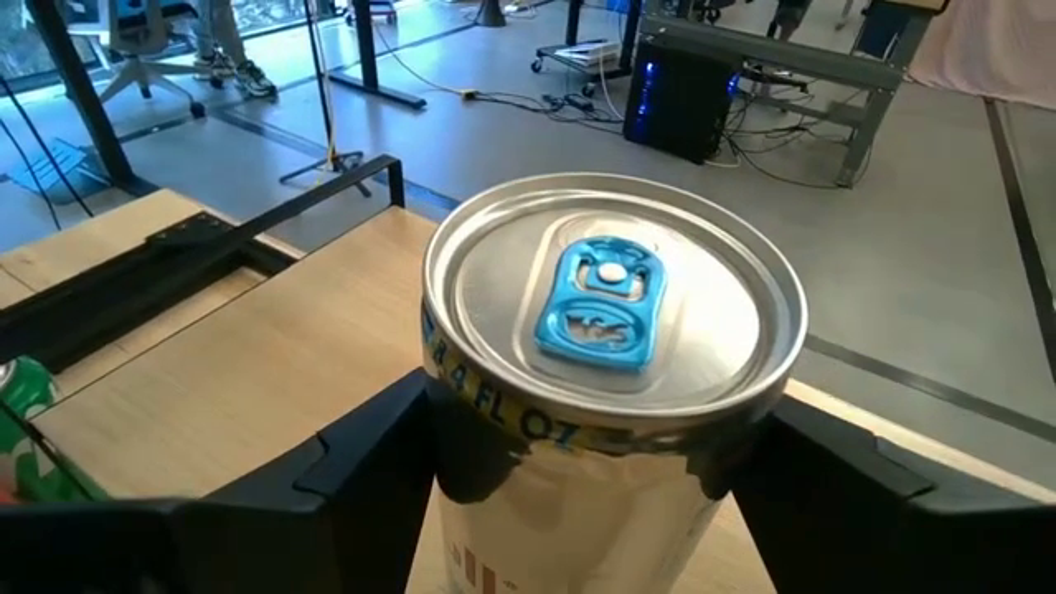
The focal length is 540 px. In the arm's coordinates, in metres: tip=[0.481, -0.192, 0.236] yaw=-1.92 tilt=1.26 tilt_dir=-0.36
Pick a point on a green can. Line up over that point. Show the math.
Green can: at (42, 477)
Spot straight below the gripper: (590, 387)
Offset right in the image ≈ -0.239 m
Offset up in the image ≈ 0.069 m, after correcting for the viewing angle (in raw pixels, the point is below the landing spot)
Image right, in the arm's axes = (cos(yaw), sin(yaw)) = (cos(-1.92), sin(-1.92)) = (-0.342, -0.940)
Image up, in the arm's axes = (-sin(yaw), cos(yaw)) = (0.940, -0.342)
Move = offset right × image right + offset up × image up = -0.239 × (-0.342, -0.940) + 0.069 × (0.940, -0.342) = (0.147, 0.201) m
Target = tip + move = (0.481, -0.192) + (0.147, 0.201) = (0.628, 0.009) m
Length of the move = √(0.147² + 0.201²) = 0.249 m
Already lined up (within 0.02 m)? 0.249 ≥ 0.02, so no
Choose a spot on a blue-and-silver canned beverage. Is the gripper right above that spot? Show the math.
Blue-and-silver canned beverage: at (614, 306)
Spot straight below the gripper: (590, 387)
Offset right in the image ≈ 0.000 m
Offset up in the image ≈ -0.014 m, after correcting for the viewing angle (in raw pixels, the point is above the landing spot)
Image right, in the arm's axes = (cos(yaw), sin(yaw)) = (cos(-1.92), sin(-1.92)) = (-0.342, -0.940)
Image up, in the arm's axes = (-sin(yaw), cos(yaw)) = (0.940, -0.342)
Move = offset right × image right + offset up × image up = 0.000 × (-0.342, -0.940) + (-0.014) × (0.940, -0.342) = (-0.013, 0.005) m
Target = tip + move = (0.481, -0.192) + (-0.013, 0.005) = (0.468, -0.187) m
Length of the move = √((-0.013)² + 0.005²) = 0.014 m
Lined up (within 0.02 m)? 0.014 < 0.02, so yes
